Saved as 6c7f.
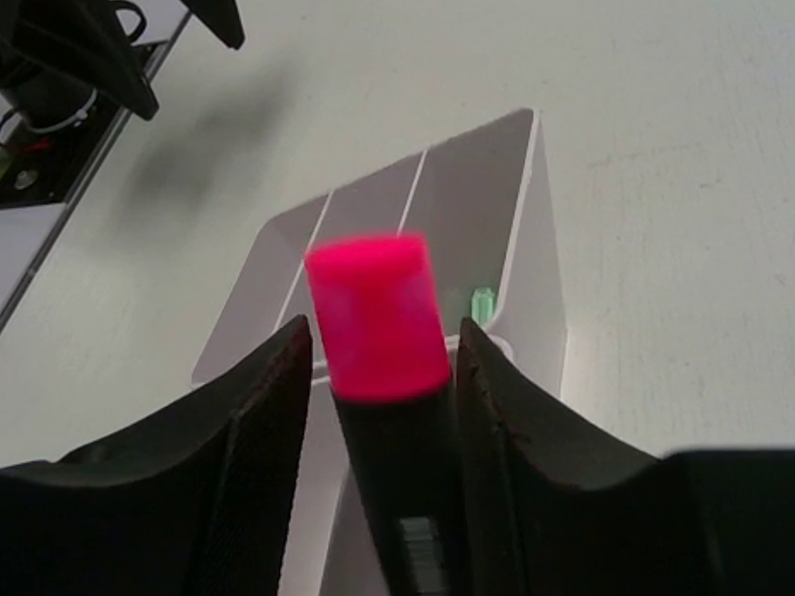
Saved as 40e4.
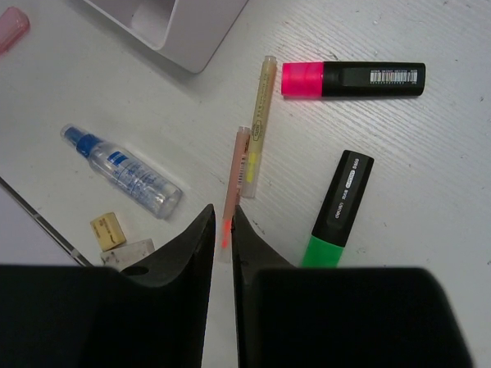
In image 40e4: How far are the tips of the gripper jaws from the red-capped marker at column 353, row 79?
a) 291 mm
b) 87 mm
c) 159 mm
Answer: c
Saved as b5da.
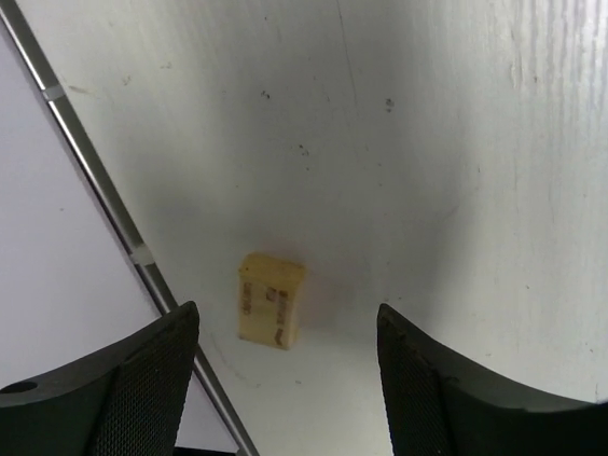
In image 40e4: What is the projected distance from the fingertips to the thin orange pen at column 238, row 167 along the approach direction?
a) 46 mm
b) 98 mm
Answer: b
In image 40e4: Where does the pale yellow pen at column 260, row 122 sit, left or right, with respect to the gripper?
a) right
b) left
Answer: a
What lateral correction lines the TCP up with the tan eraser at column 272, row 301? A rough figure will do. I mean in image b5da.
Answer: Left by 5 mm.
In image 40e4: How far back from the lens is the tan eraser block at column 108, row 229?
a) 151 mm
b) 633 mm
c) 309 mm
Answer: c
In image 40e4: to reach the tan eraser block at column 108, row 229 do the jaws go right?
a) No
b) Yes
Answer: a
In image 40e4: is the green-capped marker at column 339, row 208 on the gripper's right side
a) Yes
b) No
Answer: a
